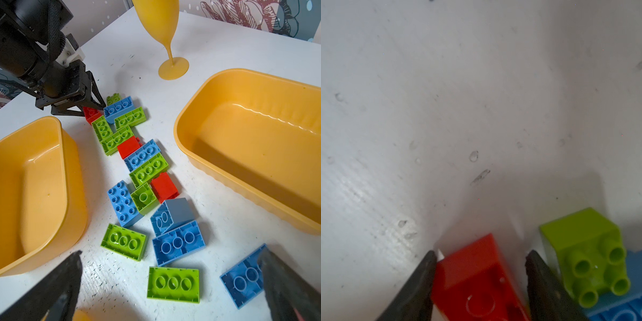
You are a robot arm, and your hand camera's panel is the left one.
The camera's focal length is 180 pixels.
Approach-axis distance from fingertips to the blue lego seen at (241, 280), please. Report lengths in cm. 5.9 centimeters
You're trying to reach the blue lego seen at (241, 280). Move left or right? Right
